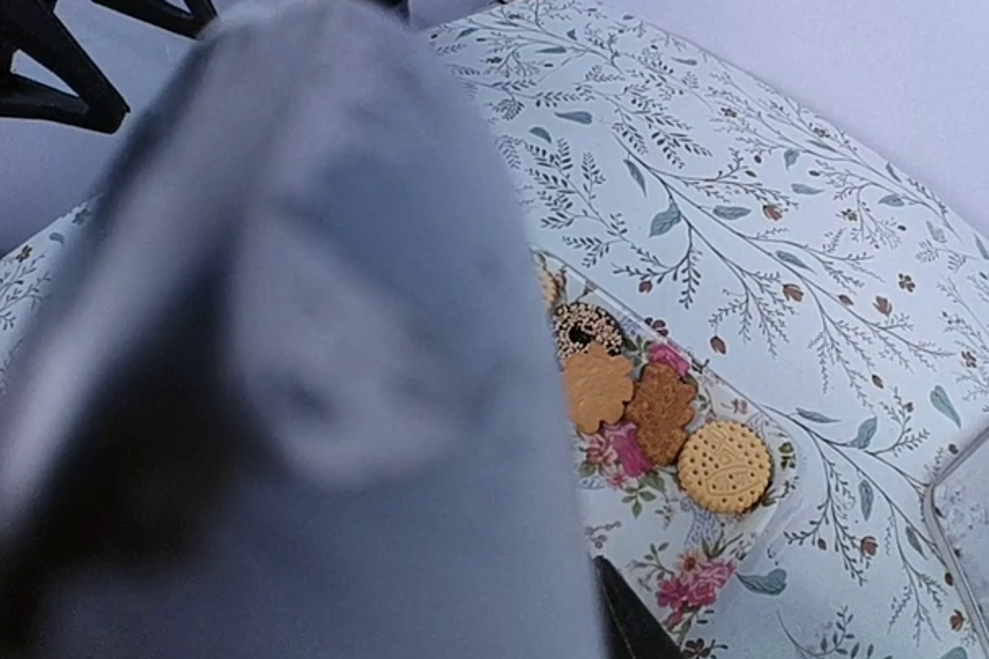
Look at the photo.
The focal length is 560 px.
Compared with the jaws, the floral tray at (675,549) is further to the right in the image.
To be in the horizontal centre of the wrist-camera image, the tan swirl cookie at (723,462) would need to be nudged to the left.
